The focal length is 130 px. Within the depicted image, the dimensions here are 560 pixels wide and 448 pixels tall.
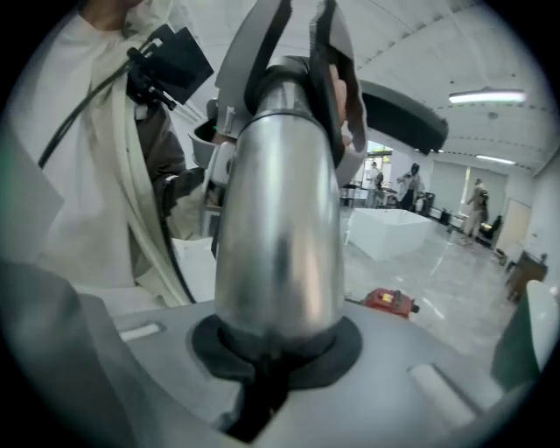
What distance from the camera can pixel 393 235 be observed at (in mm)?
1481

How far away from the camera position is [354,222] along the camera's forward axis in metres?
2.051

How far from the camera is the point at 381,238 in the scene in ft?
5.026

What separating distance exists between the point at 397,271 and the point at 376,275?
15.01 inches

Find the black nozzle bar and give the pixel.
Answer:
(405, 118)

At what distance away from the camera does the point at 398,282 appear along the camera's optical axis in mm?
1205

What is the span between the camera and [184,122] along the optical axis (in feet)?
7.165

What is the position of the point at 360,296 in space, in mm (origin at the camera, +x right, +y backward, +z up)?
(779, -1105, -720)

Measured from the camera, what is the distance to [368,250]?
1739 millimetres

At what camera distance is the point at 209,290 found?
1.128 metres

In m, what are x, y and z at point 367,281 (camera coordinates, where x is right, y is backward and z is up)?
(0.984, -1.281, -0.655)

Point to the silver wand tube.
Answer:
(280, 219)

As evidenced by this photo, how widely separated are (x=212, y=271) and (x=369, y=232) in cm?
218.1

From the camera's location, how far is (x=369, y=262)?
5.210 feet
